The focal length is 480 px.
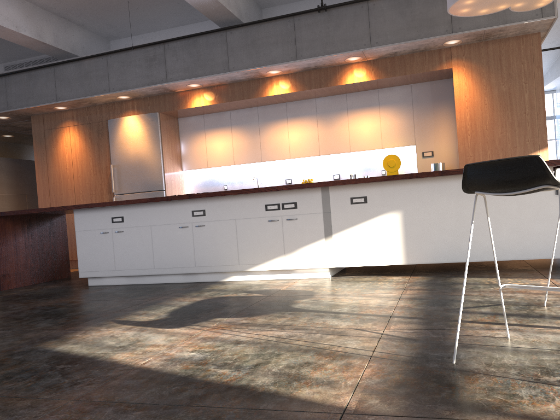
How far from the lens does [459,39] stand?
20.1 ft

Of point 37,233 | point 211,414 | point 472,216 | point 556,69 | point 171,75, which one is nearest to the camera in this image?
point 211,414

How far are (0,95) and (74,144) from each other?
139 centimetres

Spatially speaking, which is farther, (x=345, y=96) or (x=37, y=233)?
(x=345, y=96)

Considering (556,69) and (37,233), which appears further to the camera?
(556,69)

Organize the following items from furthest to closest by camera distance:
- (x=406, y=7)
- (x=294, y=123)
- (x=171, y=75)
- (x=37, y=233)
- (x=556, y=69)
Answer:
(x=556, y=69) → (x=294, y=123) → (x=171, y=75) → (x=37, y=233) → (x=406, y=7)

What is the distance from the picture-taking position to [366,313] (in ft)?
10.2

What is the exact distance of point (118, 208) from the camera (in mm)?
5521

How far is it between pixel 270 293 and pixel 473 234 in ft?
6.31

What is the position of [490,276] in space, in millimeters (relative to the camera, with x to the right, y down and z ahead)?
(1648, 485, 4206)

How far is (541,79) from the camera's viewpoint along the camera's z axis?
6.11 m

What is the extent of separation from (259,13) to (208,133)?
81.5 inches

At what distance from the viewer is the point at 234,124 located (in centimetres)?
794

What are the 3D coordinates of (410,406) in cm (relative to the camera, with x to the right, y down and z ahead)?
(37, 63, 163)

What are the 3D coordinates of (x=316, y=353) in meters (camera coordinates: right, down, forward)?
(0.08, 0.64, 2.32)

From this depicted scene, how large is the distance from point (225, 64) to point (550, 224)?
4713 mm

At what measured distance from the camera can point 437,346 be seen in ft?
7.49

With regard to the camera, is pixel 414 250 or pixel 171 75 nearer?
pixel 414 250

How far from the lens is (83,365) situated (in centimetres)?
242

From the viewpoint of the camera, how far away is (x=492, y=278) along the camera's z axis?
411 centimetres

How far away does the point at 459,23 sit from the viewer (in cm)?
591

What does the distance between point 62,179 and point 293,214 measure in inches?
209

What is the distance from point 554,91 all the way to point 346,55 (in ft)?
35.0
